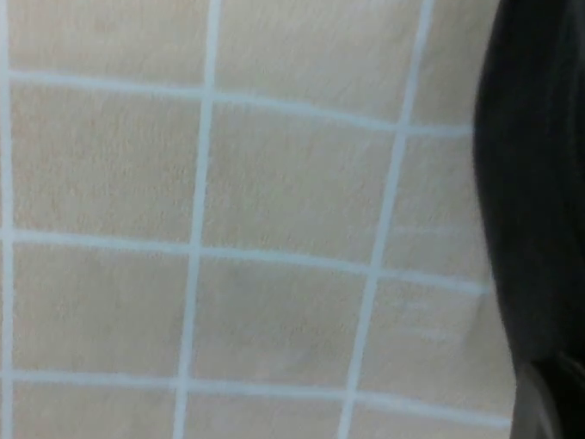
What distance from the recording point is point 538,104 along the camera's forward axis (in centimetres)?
18.8

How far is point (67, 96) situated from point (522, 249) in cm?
11.7

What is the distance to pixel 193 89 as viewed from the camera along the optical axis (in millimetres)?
190

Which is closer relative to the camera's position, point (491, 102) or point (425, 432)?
point (491, 102)

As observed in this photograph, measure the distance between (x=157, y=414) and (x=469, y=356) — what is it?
91 millimetres

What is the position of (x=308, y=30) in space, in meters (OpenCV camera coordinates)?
(0.004, -0.045, 0.185)

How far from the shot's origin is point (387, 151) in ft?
0.648

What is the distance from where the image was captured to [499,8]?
184 mm

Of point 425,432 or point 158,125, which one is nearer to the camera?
point 158,125

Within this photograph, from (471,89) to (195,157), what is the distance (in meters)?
0.071

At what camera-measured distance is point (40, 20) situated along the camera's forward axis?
0.181 meters

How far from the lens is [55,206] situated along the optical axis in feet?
0.654

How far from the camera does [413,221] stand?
20.5 centimetres

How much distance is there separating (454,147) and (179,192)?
0.071m

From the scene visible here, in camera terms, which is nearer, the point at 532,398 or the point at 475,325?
the point at 532,398

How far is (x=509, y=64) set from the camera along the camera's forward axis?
0.613 feet

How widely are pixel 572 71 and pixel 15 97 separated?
133mm

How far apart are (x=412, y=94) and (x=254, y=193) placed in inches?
1.85

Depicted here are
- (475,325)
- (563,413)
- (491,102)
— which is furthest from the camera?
(475,325)

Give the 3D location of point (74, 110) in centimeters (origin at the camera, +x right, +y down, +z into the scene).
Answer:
(-5.3, -2.7, 19.0)

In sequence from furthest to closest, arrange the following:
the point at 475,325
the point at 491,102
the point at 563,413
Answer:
the point at 475,325 → the point at 491,102 → the point at 563,413

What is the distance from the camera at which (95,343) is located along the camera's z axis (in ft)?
0.704

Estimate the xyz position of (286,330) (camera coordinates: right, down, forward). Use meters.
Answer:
(-0.002, 0.031, 0.216)
